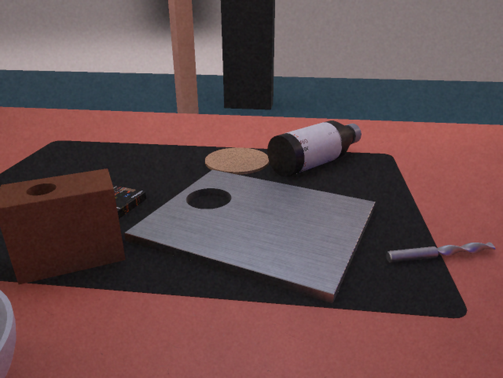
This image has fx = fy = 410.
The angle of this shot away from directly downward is 64°.
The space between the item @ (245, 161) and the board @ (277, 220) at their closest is 14 millimetres.
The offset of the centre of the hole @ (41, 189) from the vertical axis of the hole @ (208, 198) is 170 millimetres.
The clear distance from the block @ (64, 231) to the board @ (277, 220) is 5 millimetres.
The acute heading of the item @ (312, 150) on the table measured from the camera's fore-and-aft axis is 51°.
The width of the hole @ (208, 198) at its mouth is 53 millimetres.
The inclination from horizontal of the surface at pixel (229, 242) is 0°.
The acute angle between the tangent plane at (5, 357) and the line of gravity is 8°.
